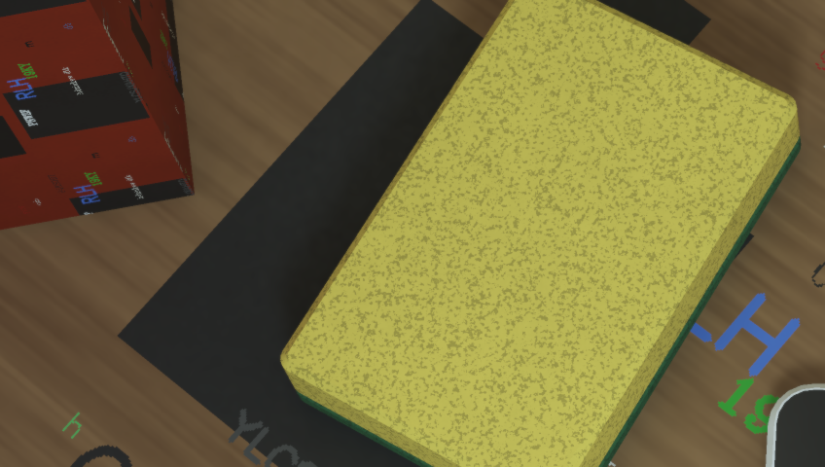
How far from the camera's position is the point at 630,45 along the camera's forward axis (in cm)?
77.8

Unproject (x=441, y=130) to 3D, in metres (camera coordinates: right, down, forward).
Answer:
(0.007, -0.023, 0.777)

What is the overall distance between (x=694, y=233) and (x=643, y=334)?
2.6 centimetres

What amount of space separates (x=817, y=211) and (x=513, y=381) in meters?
0.086

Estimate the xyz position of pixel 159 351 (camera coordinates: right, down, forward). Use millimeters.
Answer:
(-59, 28, 794)

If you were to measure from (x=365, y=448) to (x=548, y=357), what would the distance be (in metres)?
0.052

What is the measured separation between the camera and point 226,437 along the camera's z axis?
0.783m

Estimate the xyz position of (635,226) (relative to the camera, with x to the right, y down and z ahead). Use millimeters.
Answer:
(50, -2, 761)

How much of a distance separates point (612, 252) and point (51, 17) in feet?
0.451

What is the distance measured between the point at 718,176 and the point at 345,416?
100mm

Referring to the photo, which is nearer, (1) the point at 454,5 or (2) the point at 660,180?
(2) the point at 660,180

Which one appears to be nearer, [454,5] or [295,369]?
[295,369]

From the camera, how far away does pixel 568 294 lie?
0.757m

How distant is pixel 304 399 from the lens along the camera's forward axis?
2.559 feet

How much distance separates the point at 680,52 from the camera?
0.775 meters

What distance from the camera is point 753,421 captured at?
0.766 m

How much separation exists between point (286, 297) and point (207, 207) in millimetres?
31

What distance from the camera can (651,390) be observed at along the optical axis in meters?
0.769

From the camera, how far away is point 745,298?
77.7 cm

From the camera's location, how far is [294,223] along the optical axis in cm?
80.1
